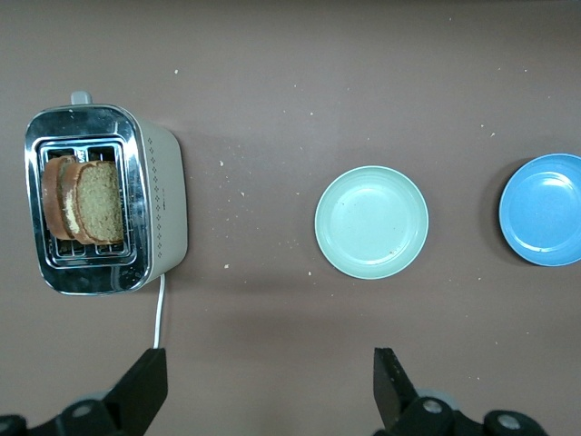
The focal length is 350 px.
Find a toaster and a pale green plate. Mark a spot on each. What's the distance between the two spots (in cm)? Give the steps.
Toaster: pixel (165, 200), depth ≈ 51.8 cm
Pale green plate: pixel (371, 222), depth ≈ 62.8 cm
Difference across the image ≈ 32.9 cm
Depth difference = 62.8 − 51.8 = 11.0 cm
Straight-line distance = √(difference across the image² + depth difference²) = √(32.9² + 11.0²) = 34.7 cm
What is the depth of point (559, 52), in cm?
60.8
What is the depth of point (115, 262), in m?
0.458
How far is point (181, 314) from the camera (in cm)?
64.8
